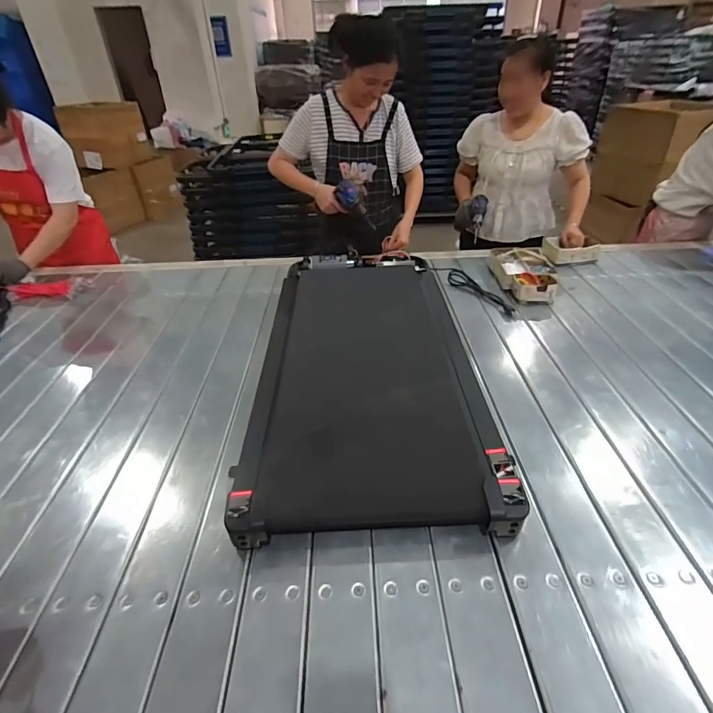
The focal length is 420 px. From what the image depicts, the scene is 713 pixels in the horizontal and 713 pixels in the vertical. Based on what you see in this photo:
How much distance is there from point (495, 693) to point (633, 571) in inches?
11.90

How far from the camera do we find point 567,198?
1.815 m

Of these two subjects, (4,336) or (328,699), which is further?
(4,336)

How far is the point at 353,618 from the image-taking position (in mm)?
618

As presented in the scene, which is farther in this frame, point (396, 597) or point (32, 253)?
point (32, 253)

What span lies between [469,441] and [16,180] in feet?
6.252

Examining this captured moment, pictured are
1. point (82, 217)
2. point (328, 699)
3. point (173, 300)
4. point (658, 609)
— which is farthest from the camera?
point (82, 217)

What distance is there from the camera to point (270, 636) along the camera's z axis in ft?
1.975

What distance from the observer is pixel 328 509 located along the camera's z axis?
0.726 m

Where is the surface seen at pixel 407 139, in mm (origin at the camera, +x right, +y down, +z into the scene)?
(194, -831, 1616)

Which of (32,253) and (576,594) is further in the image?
(32,253)

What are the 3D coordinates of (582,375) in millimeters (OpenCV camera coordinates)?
(602, 50, 1124)

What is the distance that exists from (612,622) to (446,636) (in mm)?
240

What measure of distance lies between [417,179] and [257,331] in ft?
3.044

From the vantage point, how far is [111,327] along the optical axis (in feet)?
4.792

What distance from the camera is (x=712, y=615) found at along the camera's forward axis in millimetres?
623

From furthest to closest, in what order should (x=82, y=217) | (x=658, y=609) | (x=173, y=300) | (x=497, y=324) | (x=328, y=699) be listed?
(x=82, y=217) > (x=173, y=300) > (x=497, y=324) > (x=658, y=609) > (x=328, y=699)

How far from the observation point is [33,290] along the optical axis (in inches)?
63.39

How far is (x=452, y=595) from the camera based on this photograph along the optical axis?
25.17 inches

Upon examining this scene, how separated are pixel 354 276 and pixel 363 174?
43.0cm

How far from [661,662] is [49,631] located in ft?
2.824

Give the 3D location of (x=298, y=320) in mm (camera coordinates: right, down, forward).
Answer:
(-164, -103, 1195)

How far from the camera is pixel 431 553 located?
2.282 ft
